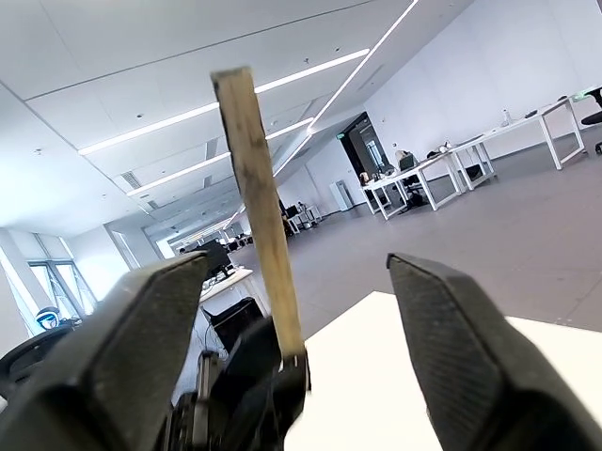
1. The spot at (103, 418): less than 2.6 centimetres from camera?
no
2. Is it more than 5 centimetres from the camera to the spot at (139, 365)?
yes
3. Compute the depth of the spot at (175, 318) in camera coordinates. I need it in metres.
0.077 metres, roughly.
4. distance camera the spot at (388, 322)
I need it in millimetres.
I'd estimate 679 millimetres.
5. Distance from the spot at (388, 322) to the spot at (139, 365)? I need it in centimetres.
They're about 68.3 centimetres apart.
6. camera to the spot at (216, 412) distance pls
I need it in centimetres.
About 15.5 centimetres.
